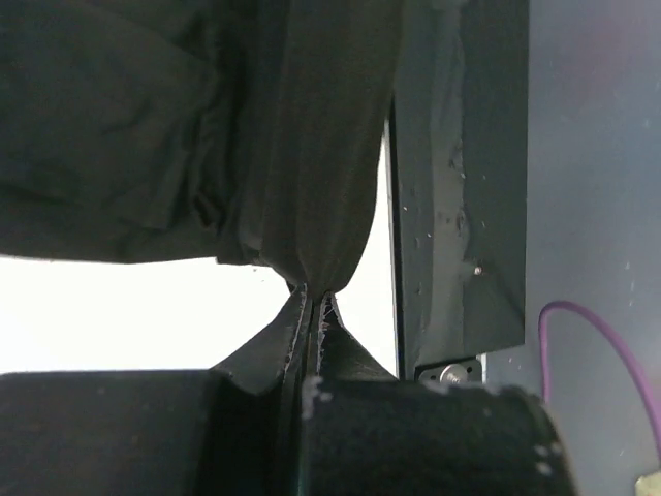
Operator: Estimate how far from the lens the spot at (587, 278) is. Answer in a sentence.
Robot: The spot at (587, 278) lies at roughly 42.4 cm from the camera.
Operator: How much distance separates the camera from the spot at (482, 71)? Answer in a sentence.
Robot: In this image, the depth of the spot at (482, 71) is roughly 35.4 cm.
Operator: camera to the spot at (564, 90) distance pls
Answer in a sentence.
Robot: The distance between the lens and the spot at (564, 90) is 37.9 cm.
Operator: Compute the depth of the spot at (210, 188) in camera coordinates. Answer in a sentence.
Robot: Measured from the camera, the spot at (210, 188) is 29.6 cm away.
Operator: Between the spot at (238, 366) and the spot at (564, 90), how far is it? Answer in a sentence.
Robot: As the crow flies, the spot at (564, 90) to the spot at (238, 366) is 42.3 cm.
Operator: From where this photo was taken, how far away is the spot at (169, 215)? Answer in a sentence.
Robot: The spot at (169, 215) is at a depth of 29.1 cm.
